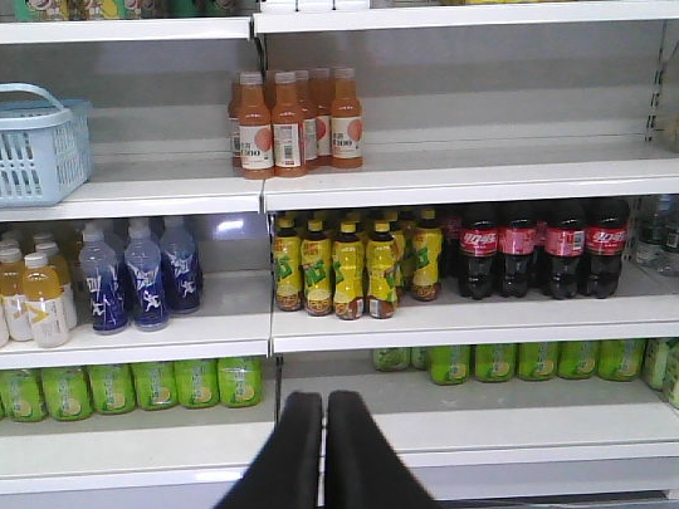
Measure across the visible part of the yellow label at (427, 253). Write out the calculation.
Physical span: about 10.8 cm
Opposite edges: (427, 229), (427, 285)
Apparent span = 285 - 229 = 56 px
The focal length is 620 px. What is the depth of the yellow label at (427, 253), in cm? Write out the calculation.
Depth = focal length * physical span / apparent span = 620 * 10.8 / 56 = 119.6 cm
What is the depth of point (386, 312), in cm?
113.8
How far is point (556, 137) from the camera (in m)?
1.464
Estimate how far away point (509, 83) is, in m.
1.421
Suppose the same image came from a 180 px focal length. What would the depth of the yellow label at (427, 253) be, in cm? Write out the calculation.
Depth = focal length * physical span / apparent span = 180 * 10.8 / 56 = 34.7 cm
